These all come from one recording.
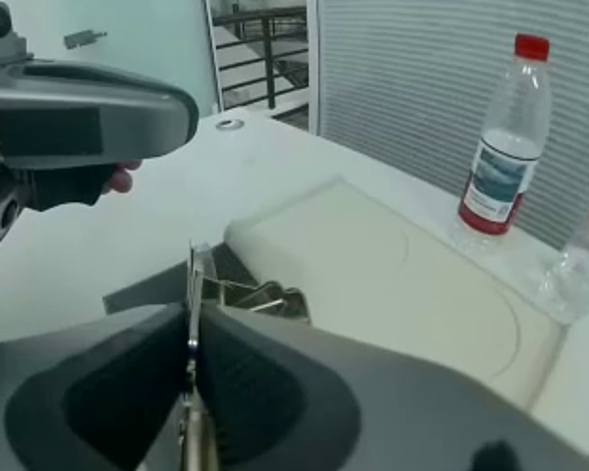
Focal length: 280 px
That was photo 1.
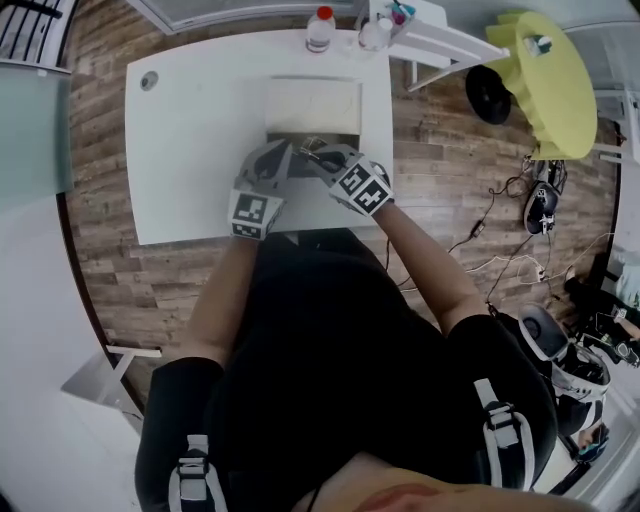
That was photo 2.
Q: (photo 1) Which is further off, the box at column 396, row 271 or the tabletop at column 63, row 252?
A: I'd go with the tabletop.
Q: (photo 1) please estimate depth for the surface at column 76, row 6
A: I'd estimate 86.1 centimeters.
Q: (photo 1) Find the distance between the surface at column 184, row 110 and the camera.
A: Its depth is about 9.8 centimeters.
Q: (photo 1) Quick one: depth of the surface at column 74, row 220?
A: Looks like 35.8 centimeters.
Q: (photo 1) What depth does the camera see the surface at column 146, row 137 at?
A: It's roughly 9.3 centimeters from the lens.
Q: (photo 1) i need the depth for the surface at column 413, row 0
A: Depth: 71.6 centimeters.
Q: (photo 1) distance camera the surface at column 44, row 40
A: Its depth is about 84.4 centimeters.
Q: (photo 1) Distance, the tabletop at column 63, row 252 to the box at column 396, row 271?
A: 39.5 centimeters or so.
